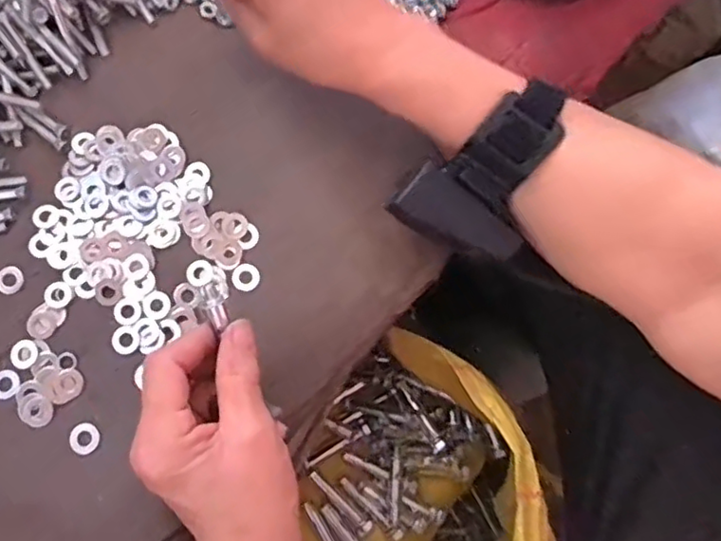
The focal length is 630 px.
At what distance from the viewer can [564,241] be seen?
0.368 meters

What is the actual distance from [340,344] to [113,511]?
0.158 m

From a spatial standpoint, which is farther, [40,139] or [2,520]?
[40,139]

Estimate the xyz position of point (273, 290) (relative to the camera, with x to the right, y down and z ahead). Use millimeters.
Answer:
(-55, 12, 385)

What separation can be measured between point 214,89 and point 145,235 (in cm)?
10.7

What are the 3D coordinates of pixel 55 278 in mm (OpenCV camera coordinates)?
(-186, 5, 358)

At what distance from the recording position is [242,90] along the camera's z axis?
0.400 meters

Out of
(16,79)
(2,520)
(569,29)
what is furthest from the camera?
(569,29)

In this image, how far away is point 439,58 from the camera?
0.347 meters

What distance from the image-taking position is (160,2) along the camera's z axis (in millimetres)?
417

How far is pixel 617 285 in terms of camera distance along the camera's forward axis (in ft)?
1.206

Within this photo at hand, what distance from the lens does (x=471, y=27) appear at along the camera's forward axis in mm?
456

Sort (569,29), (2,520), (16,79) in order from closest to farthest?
1. (2,520)
2. (16,79)
3. (569,29)

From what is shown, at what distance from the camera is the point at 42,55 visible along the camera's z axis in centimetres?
38.6

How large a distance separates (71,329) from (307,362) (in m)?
0.143

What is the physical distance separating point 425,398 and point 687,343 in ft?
0.657

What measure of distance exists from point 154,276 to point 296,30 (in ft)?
0.546

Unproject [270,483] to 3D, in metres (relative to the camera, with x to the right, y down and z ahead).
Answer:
(-0.042, 0.096, 0.286)

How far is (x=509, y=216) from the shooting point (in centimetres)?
37.2

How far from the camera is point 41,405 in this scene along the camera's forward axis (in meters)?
0.337

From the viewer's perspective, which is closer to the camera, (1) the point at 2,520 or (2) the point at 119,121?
(1) the point at 2,520

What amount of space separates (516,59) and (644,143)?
5.35 inches

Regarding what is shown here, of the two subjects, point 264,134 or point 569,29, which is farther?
point 569,29
